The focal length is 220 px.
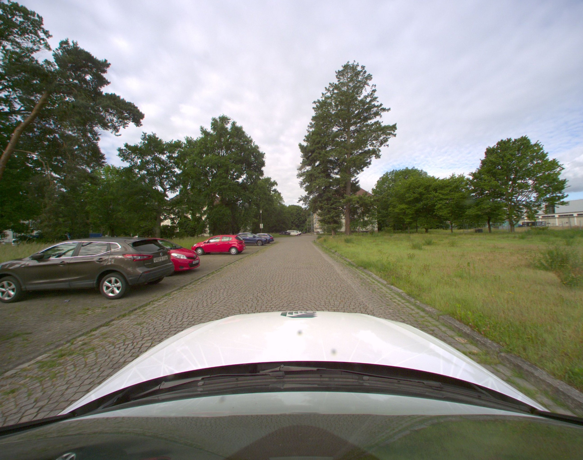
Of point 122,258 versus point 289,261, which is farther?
point 289,261

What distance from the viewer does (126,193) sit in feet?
96.5

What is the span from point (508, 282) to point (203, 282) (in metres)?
9.02

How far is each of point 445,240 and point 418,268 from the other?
56.6ft

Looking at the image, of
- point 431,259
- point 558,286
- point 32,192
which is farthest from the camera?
point 32,192

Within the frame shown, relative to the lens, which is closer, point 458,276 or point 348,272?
point 458,276

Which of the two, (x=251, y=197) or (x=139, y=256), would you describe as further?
(x=251, y=197)

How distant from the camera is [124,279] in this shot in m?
5.65

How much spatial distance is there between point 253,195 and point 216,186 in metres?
7.55

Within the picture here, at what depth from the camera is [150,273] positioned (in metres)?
6.05

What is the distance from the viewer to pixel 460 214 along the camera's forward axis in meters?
35.6

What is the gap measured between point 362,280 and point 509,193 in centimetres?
3036

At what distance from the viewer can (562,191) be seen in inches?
952

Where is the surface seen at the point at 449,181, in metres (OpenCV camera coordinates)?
(26.03, -7.86, 37.01)

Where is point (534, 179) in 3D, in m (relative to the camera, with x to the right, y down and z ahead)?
(26.76, -5.47, 24.40)

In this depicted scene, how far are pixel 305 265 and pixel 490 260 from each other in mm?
7774

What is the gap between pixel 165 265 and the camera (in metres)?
6.67

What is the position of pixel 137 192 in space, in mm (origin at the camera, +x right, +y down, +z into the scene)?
(-22967, -5207, 31640)

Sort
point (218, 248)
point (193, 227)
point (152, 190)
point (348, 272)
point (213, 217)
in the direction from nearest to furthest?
point (348, 272)
point (218, 248)
point (152, 190)
point (213, 217)
point (193, 227)

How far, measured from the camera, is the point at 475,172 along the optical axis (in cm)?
2999

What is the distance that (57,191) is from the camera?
20148 mm

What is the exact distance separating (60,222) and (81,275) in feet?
74.0

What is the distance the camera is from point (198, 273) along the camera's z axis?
902cm
